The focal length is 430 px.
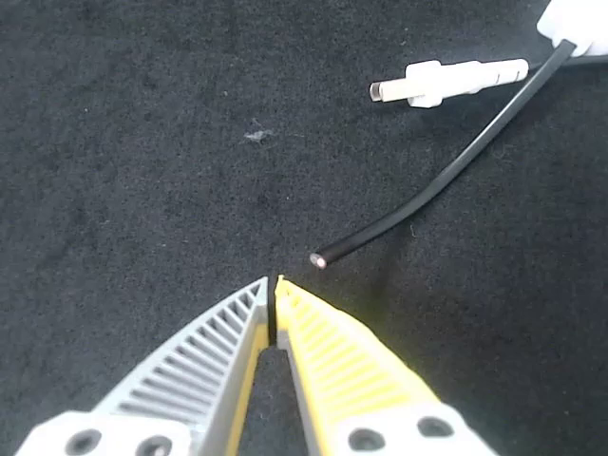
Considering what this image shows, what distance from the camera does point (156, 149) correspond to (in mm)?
165

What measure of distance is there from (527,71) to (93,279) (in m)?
0.170

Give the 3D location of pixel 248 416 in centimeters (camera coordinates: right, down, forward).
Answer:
(-1.5, 6.3, 14.0)

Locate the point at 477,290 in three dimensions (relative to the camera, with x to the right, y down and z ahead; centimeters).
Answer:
(6.1, 2.2, 14.4)

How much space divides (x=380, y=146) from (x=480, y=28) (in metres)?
0.062

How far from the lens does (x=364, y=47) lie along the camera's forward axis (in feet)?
0.551

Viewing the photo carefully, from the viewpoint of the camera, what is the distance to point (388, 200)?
15.3 centimetres

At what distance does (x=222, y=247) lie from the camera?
0.505 feet

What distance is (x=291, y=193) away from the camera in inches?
6.17

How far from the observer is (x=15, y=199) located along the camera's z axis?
0.165m

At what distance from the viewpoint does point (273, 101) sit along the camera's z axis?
165 millimetres

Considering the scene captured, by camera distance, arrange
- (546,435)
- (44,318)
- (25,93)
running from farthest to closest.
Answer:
(25,93)
(44,318)
(546,435)

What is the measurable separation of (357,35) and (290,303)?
0.367ft

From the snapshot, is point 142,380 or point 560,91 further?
point 560,91

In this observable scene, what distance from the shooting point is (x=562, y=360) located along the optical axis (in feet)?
0.450

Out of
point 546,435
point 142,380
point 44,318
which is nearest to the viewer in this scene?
point 142,380

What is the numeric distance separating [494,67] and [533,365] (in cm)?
10.0

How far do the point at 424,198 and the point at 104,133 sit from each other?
12.3 centimetres

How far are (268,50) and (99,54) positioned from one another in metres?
0.069

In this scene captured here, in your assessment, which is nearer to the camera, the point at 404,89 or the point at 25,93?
the point at 404,89

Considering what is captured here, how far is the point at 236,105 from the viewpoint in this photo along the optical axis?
6.55 inches

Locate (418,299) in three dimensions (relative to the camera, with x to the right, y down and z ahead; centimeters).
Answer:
(4.2, 2.6, 14.5)

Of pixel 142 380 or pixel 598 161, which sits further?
pixel 598 161
